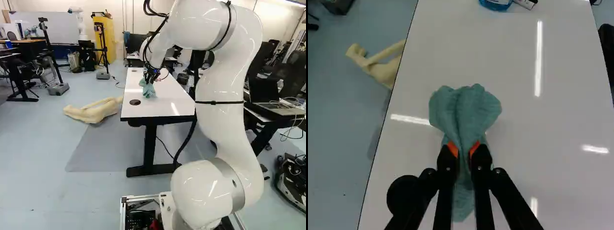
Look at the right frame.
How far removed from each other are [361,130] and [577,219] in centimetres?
143.3

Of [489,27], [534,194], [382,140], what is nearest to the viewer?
[534,194]

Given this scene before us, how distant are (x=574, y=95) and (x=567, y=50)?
0.487 feet

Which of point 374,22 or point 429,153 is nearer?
point 429,153

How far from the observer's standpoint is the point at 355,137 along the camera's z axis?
1061 mm

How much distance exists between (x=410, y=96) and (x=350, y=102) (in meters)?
1.252

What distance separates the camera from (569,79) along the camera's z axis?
1.077ft

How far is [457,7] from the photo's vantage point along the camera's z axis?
0.407m

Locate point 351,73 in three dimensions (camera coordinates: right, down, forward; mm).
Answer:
(-1132, -430, 1239)

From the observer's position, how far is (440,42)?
0.369 metres

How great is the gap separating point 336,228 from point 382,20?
2093mm

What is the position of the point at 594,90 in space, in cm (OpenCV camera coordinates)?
(36.9, -6.8, 31.6)

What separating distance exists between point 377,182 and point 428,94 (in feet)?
0.797

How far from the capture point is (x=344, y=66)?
49.85 inches

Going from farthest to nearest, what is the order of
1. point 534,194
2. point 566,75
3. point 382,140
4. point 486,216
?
point 566,75
point 382,140
point 534,194
point 486,216

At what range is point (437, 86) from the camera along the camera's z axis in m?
0.331

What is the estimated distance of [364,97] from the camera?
116.0 centimetres

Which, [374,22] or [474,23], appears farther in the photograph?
[374,22]

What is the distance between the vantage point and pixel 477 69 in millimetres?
343

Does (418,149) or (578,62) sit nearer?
(418,149)

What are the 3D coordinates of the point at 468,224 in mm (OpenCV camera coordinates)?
(16, 229, 236)

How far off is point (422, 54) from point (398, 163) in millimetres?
306

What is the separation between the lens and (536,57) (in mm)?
352
